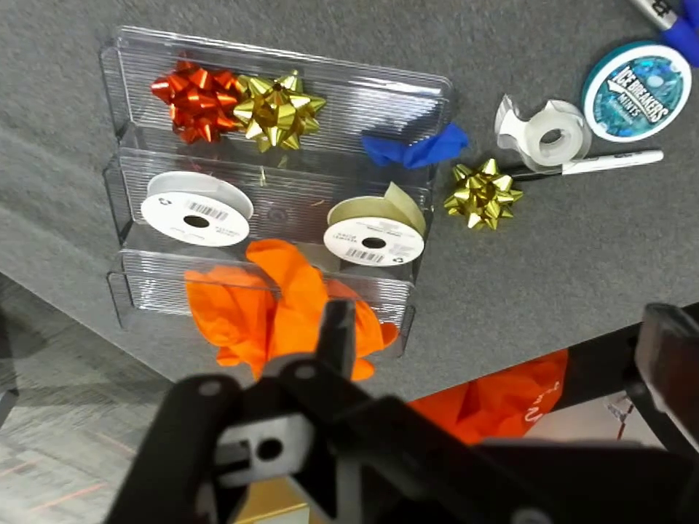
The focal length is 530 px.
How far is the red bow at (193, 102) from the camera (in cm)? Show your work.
Real size ≈ 5.9 cm
Edge pixels: (170, 116), (235, 79)
Size in pixels = sqrt((235 - 170)^2 + (116 - 79)^2) = 75 px
Distance = focal length * real size / size in pixels = 530 * 5.9 / 75 = 41.7 cm
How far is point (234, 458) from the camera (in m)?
0.109
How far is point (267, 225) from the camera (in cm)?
46.3
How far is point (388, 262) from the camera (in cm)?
45.9
